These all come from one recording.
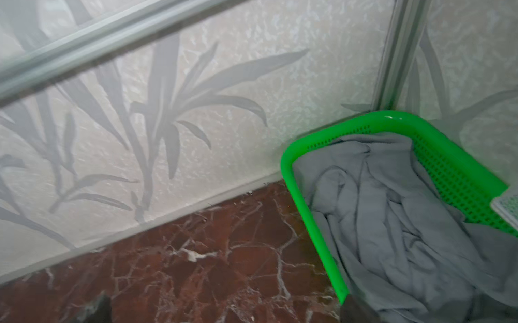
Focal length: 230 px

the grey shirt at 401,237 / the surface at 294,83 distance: 12 inches
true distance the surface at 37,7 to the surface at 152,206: 16 inches
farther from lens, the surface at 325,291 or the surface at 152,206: The surface at 152,206
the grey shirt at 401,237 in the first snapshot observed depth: 17 inches
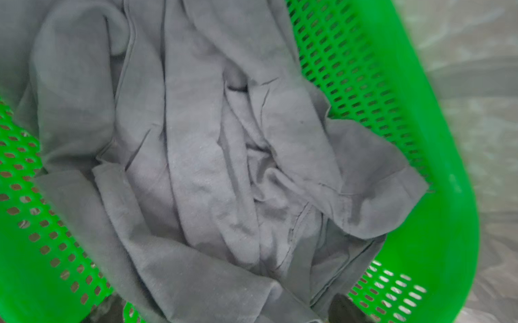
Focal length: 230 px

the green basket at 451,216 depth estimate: 8 inches
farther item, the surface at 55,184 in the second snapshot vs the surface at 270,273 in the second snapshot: The surface at 270,273 in the second snapshot
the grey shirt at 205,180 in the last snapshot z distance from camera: 7 inches
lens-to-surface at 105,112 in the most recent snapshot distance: 5 inches
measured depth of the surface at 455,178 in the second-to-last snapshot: 17 inches
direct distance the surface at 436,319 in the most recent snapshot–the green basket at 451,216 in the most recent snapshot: 3 inches
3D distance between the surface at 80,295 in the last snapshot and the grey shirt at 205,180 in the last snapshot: 4 inches
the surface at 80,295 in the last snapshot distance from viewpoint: 4 inches
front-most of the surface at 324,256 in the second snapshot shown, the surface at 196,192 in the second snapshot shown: The surface at 196,192 in the second snapshot shown
